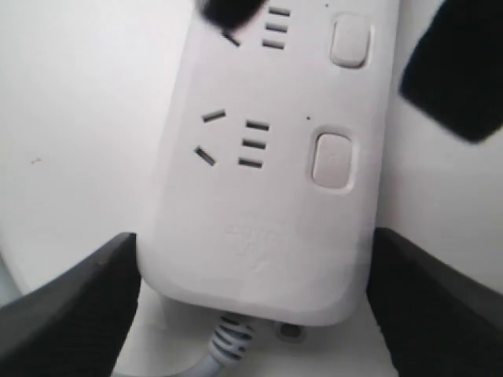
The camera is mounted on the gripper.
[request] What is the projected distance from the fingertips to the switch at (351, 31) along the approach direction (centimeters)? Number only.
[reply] 3.0
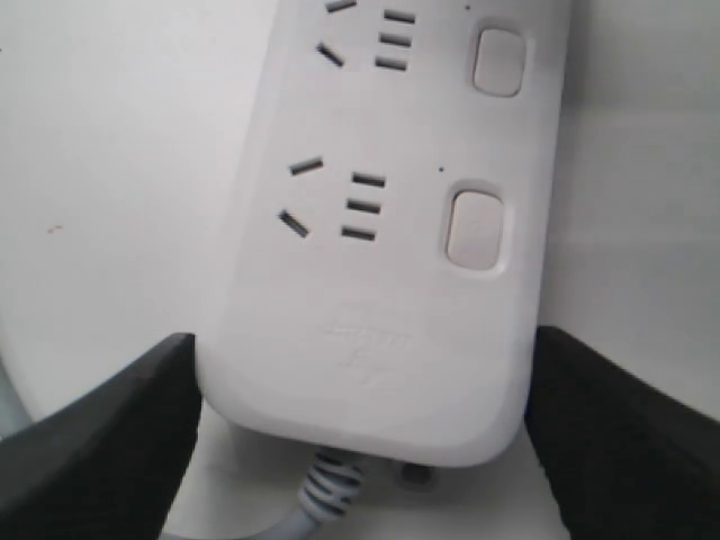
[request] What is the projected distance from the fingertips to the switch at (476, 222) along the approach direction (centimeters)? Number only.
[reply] 0.7
